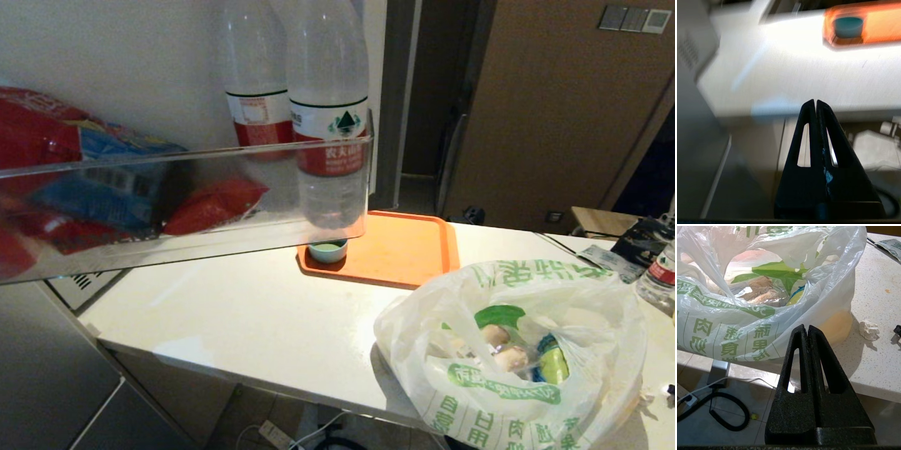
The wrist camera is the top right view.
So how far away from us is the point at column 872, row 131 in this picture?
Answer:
About 1381 mm
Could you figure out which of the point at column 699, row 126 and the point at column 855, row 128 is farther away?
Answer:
The point at column 855, row 128
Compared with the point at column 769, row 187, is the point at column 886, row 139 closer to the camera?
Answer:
No
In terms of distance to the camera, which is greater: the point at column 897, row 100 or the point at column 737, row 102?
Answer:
The point at column 737, row 102
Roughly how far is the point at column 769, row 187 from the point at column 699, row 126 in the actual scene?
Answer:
About 779 mm
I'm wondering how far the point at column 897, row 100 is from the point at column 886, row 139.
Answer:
About 962 mm
